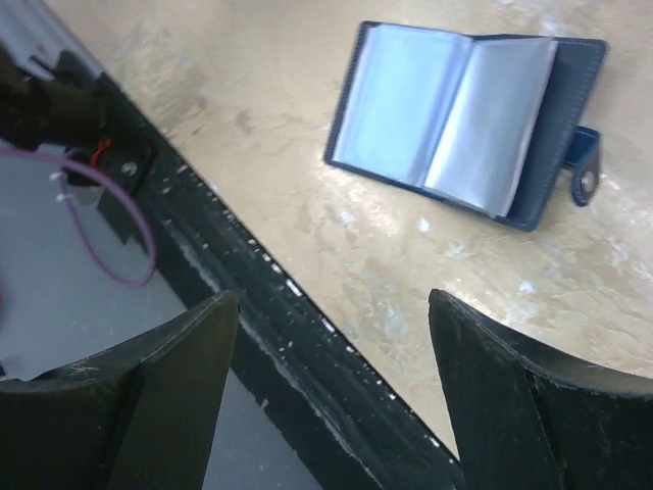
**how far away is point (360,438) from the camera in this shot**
~32 cm

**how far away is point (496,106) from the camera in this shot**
~22 cm

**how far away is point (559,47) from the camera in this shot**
~21 cm

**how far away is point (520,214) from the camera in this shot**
~23 cm

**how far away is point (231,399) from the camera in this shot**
~38 cm

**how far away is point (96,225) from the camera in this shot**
~47 cm

